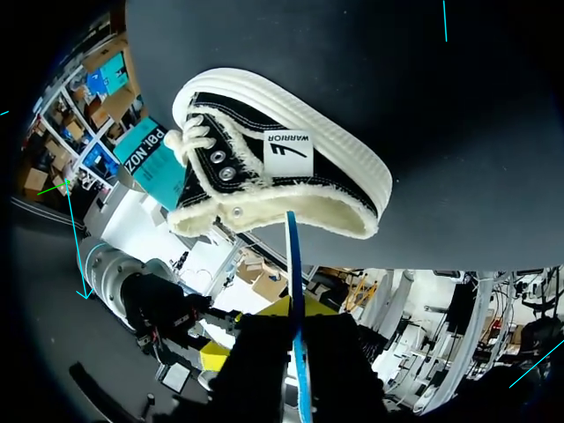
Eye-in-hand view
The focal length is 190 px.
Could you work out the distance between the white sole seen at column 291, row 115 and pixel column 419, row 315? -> 3.98 metres
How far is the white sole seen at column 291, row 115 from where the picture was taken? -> 0.13 metres
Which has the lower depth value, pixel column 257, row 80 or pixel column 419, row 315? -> pixel column 257, row 80
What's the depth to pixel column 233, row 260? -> 1.49 metres
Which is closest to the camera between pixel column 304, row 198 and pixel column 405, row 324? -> pixel column 304, row 198
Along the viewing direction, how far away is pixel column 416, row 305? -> 2.42 metres
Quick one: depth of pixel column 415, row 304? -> 2.39 metres
